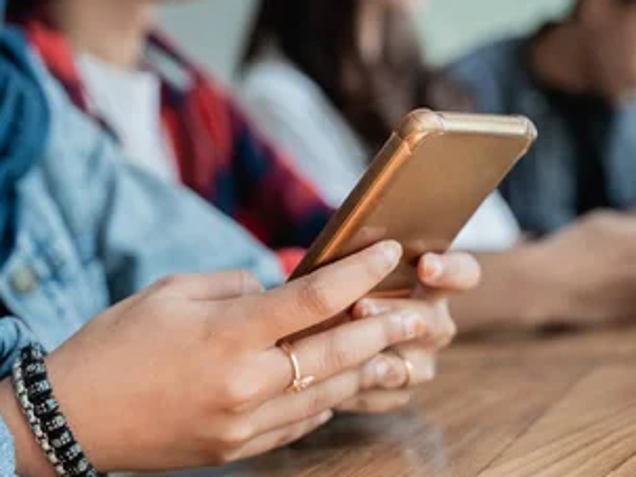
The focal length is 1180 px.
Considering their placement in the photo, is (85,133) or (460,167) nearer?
(460,167)

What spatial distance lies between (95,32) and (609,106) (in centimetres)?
127

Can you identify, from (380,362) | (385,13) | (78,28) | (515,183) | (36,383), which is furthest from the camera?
(515,183)

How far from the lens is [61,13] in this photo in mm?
1329

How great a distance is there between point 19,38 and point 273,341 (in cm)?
54

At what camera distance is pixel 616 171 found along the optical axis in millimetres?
2314

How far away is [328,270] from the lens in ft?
1.71

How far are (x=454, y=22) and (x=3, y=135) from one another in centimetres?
222

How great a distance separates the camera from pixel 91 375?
520 mm

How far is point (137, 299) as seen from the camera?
538 millimetres

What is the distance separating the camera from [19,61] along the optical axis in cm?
93

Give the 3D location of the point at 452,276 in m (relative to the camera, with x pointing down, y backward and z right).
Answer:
(0.02, -0.66, 0.07)

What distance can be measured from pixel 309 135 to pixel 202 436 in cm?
107

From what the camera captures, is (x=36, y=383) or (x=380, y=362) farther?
(x=380, y=362)

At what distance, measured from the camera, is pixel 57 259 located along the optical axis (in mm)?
837

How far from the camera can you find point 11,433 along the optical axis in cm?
51

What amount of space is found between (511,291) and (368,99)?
617 millimetres

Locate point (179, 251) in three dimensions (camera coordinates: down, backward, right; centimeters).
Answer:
(1, -90, -11)

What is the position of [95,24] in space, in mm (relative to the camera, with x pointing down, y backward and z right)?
(-249, -1342, -258)

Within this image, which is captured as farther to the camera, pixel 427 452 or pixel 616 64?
pixel 616 64

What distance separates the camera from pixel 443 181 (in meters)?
0.54

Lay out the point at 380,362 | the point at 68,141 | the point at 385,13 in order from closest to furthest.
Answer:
the point at 380,362 → the point at 68,141 → the point at 385,13

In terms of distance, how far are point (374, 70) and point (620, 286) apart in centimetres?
66
